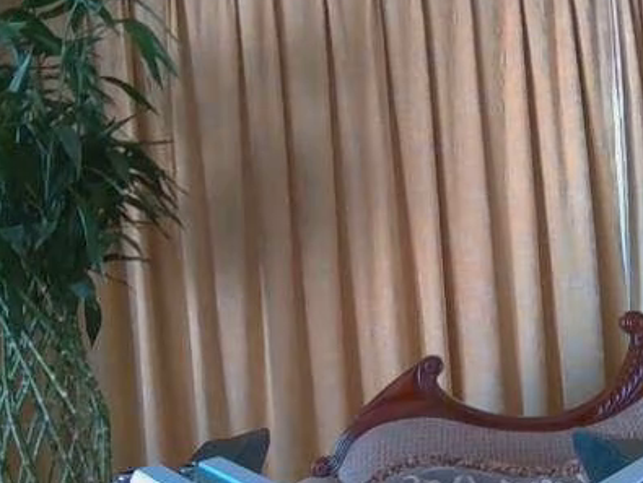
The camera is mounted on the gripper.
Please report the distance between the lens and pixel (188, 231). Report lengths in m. 2.42 m
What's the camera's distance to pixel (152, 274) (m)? 2.43 m
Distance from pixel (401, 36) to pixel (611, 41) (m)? 0.74 m
